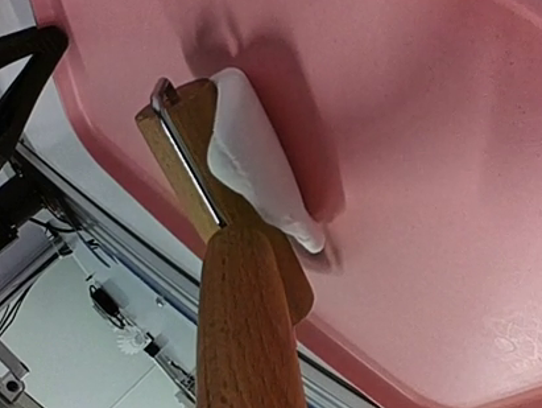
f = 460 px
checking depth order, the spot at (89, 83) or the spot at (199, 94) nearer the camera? The spot at (199, 94).
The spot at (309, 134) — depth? 0.146 metres.
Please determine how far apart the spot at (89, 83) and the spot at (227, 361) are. 0.211 metres.
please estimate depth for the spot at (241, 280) 0.119 metres.
